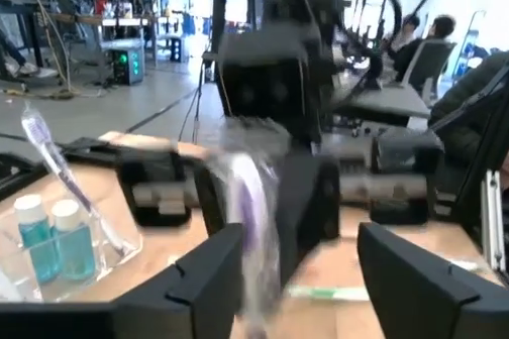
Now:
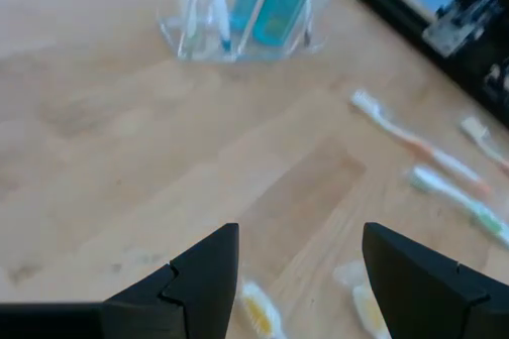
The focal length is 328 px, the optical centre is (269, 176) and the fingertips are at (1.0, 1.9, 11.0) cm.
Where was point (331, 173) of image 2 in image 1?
out of view
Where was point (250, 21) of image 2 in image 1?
[51, 271]
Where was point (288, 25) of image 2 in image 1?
[87, 258]
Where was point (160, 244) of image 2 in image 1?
out of view
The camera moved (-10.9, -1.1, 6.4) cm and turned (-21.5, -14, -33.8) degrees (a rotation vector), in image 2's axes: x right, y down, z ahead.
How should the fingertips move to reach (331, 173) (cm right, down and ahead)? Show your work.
In image 1: out of view, so can't triangulate
Depth by eye ≈ 28.0 cm
Right of the camera = (x - centre x) * depth / focal length = (331 - 269) * 28.0 / 328 = 5.3 cm
Down from the camera = (y - centre y) * depth / focal length = (173 - 176) * 28.0 / 328 = -0.3 cm
Offset = (right, down, depth) - fingertips = (5.3, -0.3, 28.0) - (1.0, 1.9, 11.0) = (4.3, -2.2, 17.0) cm
Between the fingers? no
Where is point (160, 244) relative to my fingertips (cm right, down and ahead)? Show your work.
In image 1: out of view, so can't triangulate
Depth by eye ≈ 19.3 cm
Right of the camera = (x - centre x) * depth / focal length = (160 - 269) * 19.3 / 328 = -6.4 cm
Down from the camera = (y - centre y) * depth / focal length = (244 - 176) * 19.3 / 328 = 4.0 cm
Offset = (right, down, depth) - fingertips = (-6.4, 4.0, 19.3) - (1.0, 1.9, 11.0) = (-7.4, 2.1, 8.3) cm
Between the fingers? no
